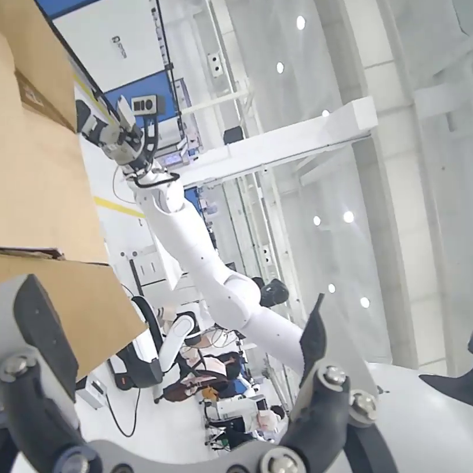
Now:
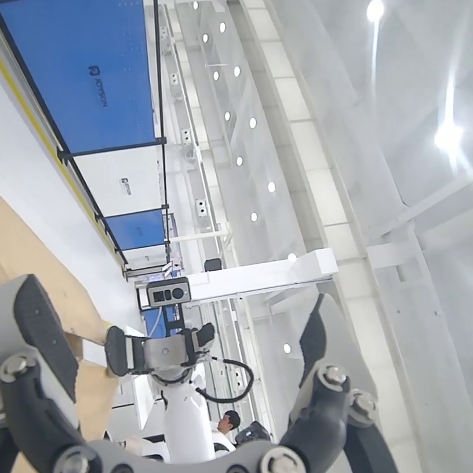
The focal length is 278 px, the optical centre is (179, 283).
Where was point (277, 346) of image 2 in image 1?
[306, 219]
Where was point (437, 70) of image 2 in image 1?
out of view
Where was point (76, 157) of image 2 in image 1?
[56, 21]
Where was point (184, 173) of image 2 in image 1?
[190, 19]
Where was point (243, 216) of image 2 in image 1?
[266, 68]
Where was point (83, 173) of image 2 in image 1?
[67, 40]
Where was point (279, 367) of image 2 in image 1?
[309, 240]
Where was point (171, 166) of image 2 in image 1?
[173, 13]
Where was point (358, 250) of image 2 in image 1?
[404, 96]
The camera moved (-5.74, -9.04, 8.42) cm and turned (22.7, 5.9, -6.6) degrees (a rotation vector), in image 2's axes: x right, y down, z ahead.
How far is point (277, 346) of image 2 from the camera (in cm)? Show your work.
In image 1: (306, 219)
Lens distortion: small
With the camera's turn undone = (306, 219) rotated by (-22.7, -5.9, 6.6) degrees = (272, 344)
Parallax in x = 272 - 277 = -5 px, too small to triangulate
Depth by eye ~ 641.7 cm
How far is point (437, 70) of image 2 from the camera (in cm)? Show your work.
In image 1: out of view, so can't triangulate
Depth by eye ~ 306.7 cm
